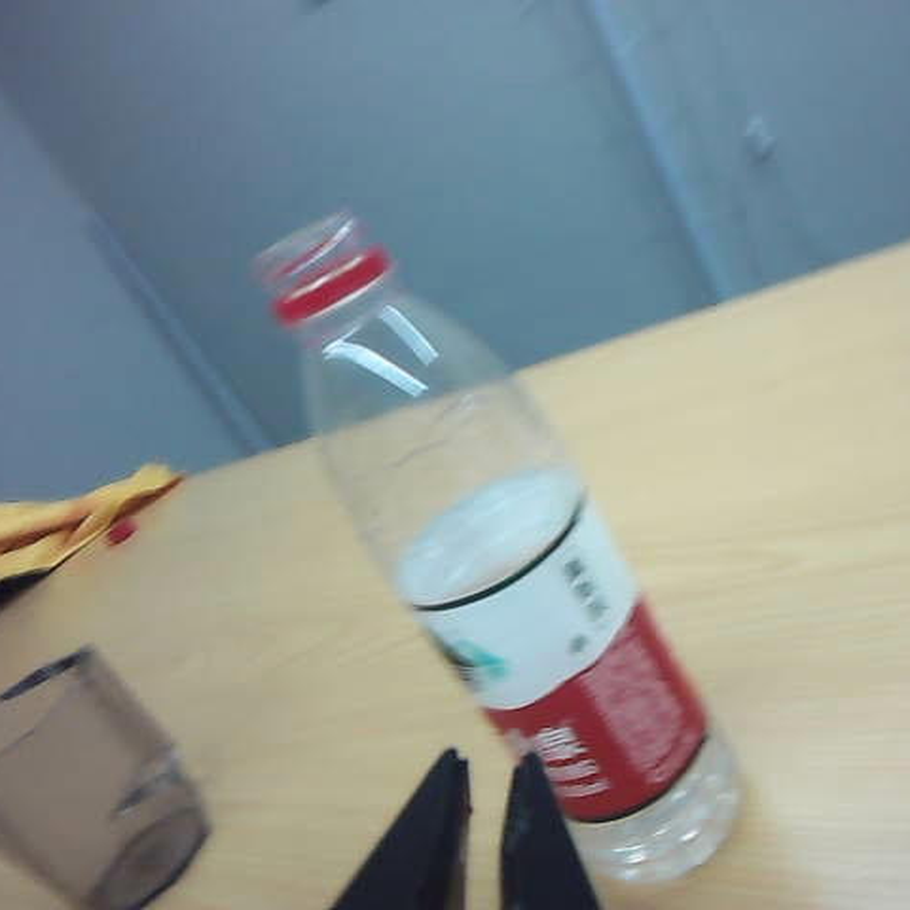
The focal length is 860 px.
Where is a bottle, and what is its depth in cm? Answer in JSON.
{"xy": [527, 609], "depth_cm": 22.9}
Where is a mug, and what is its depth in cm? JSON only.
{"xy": [72, 776], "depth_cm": 36.8}
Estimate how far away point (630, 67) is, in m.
1.785
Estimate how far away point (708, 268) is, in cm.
196.2
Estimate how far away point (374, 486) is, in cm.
22.2
